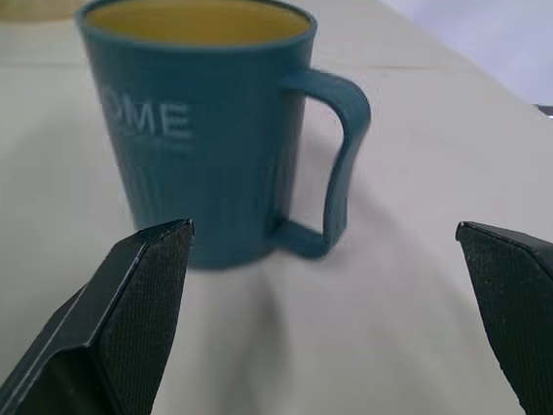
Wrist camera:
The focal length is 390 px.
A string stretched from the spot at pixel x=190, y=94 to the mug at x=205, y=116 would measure 0.3 inches.
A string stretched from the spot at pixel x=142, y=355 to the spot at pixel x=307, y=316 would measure 3.2 inches.
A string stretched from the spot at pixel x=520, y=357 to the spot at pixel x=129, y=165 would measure 4.9 inches.
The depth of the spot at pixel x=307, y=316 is 5.6 inches.
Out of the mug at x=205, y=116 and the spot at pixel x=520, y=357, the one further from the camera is the mug at x=205, y=116.
